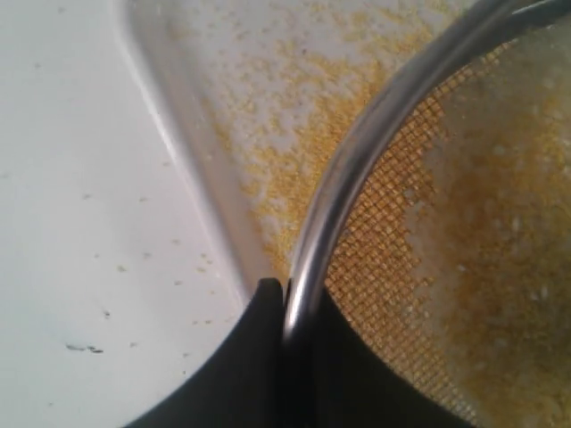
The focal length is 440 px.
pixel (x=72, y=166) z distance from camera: 17.2 cm
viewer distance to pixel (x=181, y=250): 18.2 cm
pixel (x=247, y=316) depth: 9.4 cm
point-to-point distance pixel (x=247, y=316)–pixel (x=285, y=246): 9.6 cm
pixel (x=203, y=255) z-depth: 18.5 cm
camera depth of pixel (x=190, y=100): 17.7 cm
